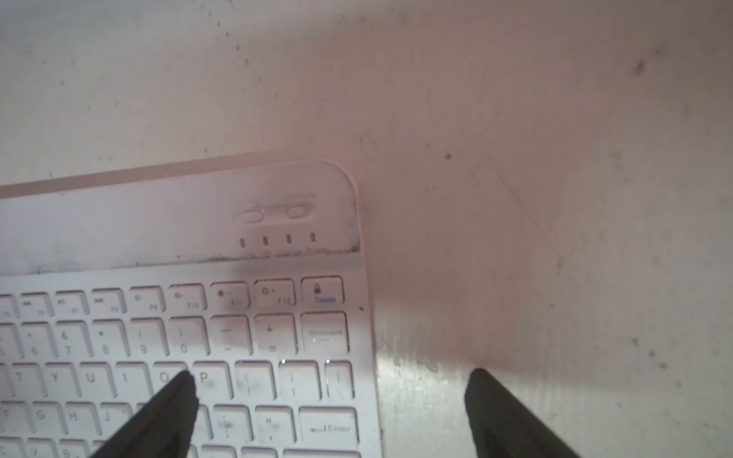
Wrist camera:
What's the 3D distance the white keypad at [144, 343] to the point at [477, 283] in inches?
5.1
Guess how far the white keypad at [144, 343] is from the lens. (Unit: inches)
4.6
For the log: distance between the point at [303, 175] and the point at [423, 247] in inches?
1.8
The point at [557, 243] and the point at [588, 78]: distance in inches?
1.8
